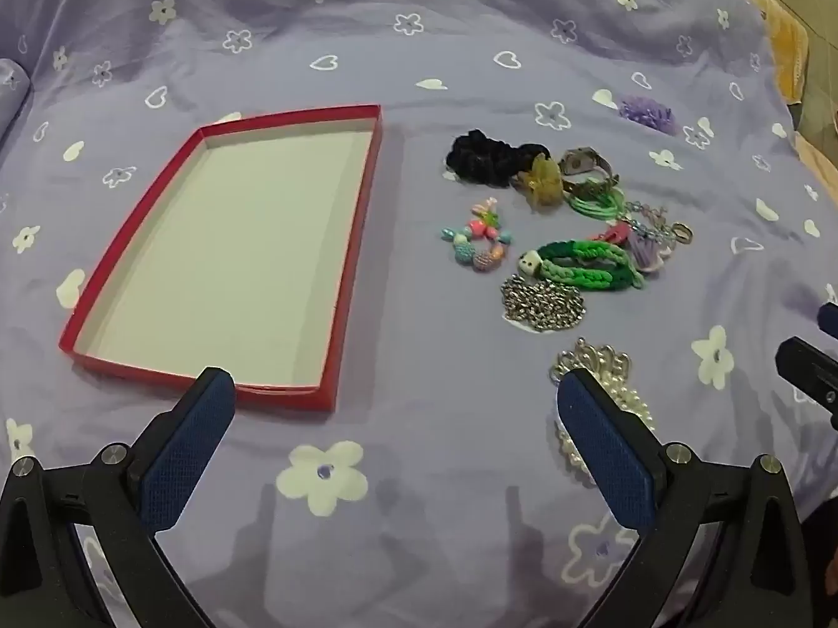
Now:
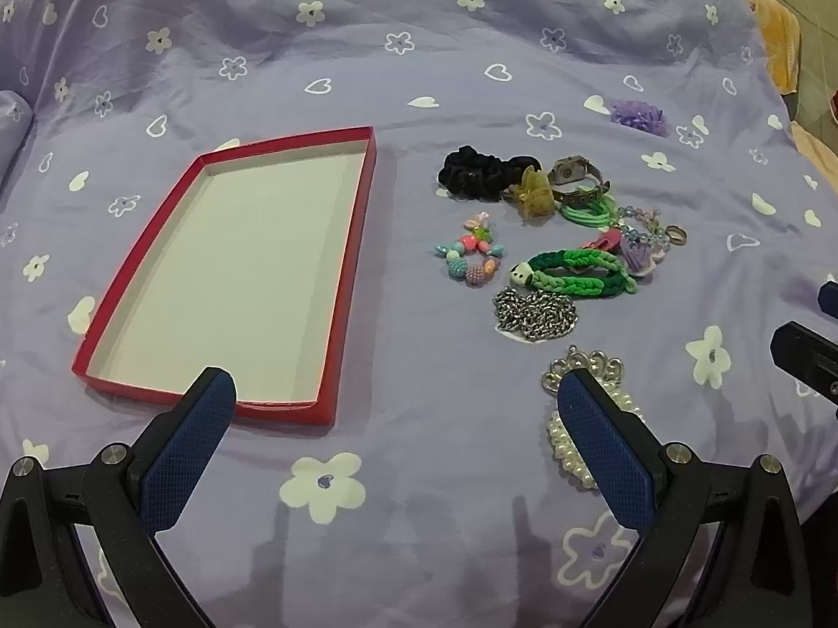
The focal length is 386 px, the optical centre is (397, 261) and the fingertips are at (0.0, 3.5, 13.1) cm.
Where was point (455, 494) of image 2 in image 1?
[457, 489]
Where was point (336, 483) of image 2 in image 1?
[337, 473]
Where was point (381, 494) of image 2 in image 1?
[383, 486]
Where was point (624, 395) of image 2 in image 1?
[632, 390]
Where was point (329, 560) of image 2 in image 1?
[324, 553]
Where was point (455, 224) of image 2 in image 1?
[463, 208]
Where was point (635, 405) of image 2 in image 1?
[642, 400]
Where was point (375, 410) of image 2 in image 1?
[378, 397]
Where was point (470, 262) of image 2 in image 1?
[478, 248]
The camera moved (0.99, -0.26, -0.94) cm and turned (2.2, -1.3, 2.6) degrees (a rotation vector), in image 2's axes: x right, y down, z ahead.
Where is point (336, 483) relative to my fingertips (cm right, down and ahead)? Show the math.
In image 1: (337, 473)
Lens distortion: too large to triangulate
Depth ≈ 16.3 cm
Right of the camera ≈ -3.0 cm
Down from the camera ≈ 10.8 cm
Offset = (right, down, depth) − fingertips = (-3.0, 10.8, 16.3) − (0.0, 3.5, 13.1) = (-3.0, 7.3, 3.2) cm
If I closed now, would that point be between the fingertips? no
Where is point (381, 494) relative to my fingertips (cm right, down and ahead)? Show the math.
In image 1: (383, 486)
Lens distortion: too large to triangulate
Depth ≈ 16.0 cm
Right of the camera ≈ -0.8 cm
Down from the camera ≈ 11.2 cm
Offset = (right, down, depth) − fingertips = (-0.8, 11.2, 16.0) − (0.0, 3.5, 13.1) = (-0.8, 7.7, 2.9) cm
If I closed now, would that point be between the fingertips? no
